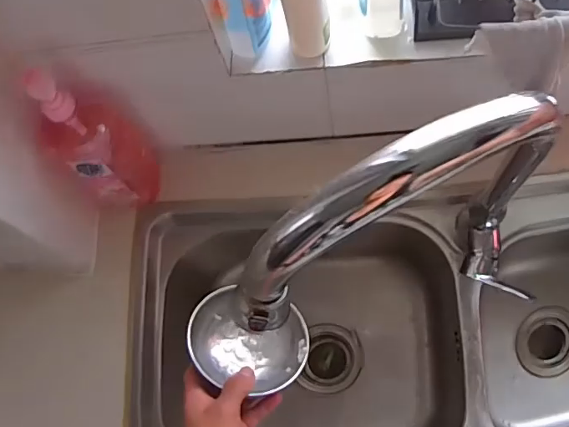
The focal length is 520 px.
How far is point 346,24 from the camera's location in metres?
0.539

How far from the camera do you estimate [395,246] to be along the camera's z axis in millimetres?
797

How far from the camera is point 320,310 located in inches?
32.09

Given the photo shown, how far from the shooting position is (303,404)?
0.771 metres

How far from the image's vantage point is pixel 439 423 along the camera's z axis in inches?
26.69

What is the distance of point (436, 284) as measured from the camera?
0.735 meters

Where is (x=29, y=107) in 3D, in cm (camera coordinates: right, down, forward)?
(-28.7, -10.5, 52.0)

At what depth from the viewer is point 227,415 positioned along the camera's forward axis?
0.440 m

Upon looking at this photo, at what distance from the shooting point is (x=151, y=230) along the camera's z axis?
2.212ft

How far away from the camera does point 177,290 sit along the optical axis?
0.669 meters
